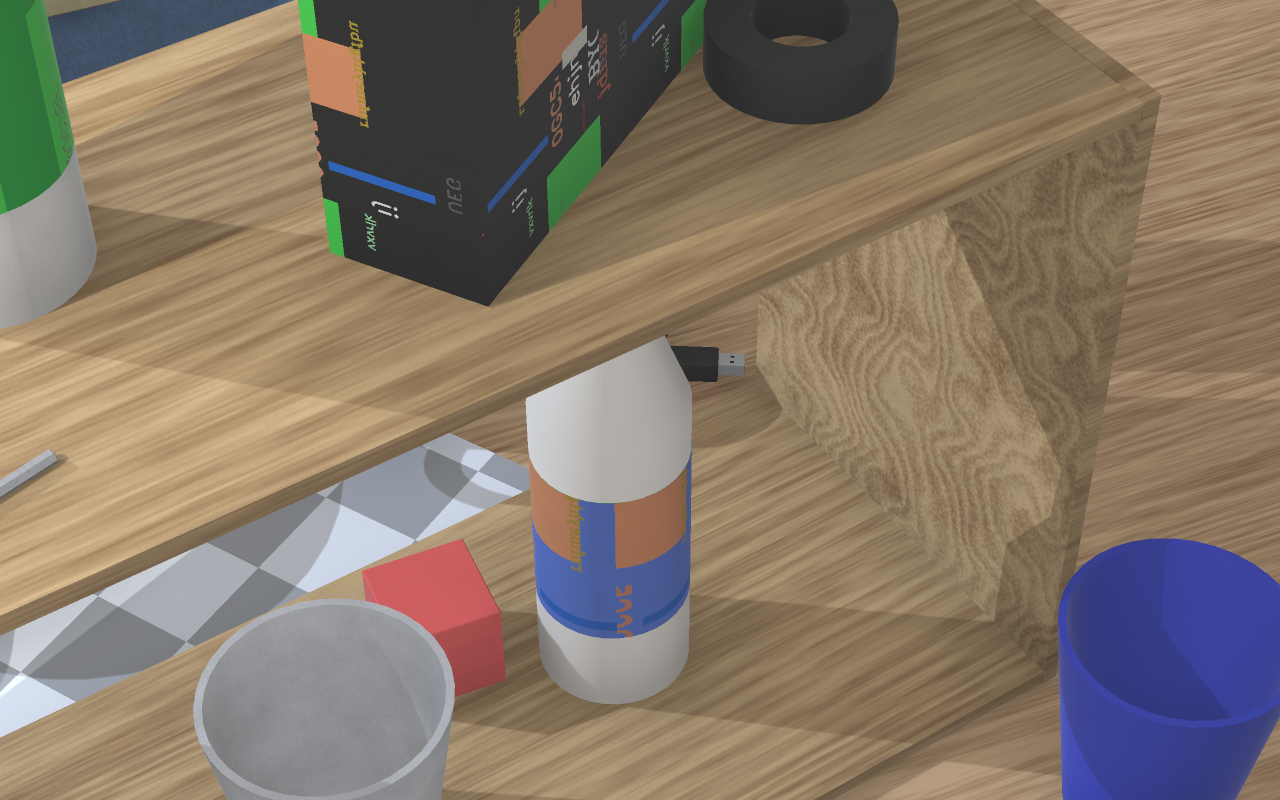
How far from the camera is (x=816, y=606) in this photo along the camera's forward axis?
97.6 centimetres

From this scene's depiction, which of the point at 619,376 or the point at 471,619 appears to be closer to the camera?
the point at 619,376

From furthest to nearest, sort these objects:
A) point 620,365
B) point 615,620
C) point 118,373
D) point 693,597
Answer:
point 693,597, point 615,620, point 620,365, point 118,373

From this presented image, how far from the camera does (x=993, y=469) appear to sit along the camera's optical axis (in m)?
0.922

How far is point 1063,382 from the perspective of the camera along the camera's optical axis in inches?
33.72

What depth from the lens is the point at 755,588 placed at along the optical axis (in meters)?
0.983

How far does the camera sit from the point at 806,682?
94.8 centimetres

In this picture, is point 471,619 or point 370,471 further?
point 370,471

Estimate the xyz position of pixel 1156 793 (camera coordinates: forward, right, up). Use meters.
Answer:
(0.854, 0.183, -0.140)

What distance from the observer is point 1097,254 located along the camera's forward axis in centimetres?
80.8

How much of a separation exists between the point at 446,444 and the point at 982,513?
246mm

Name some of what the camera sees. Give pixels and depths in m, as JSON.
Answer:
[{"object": "cube", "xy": [446, 609], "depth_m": 0.921}]

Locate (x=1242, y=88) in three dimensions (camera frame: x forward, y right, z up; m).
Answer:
(1.233, 0.309, 0.160)

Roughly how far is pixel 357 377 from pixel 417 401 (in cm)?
2.0

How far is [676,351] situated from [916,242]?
0.653 ft

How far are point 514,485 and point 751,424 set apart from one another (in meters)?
0.107

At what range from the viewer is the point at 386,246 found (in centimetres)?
69.1

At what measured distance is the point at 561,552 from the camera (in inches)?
34.95
